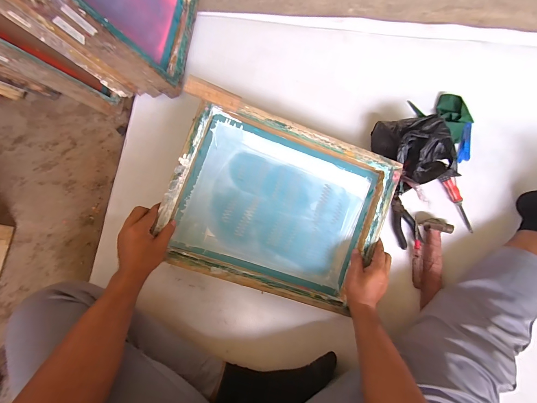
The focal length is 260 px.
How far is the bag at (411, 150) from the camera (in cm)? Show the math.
Edges: (371, 150), (456, 150)
Physical span ≈ 20.9 cm
Span in the image = 456 - 371 = 85 px
Distance = focal length · physical span / span in the image = 260 · 20.9 / 85 = 63.9 cm
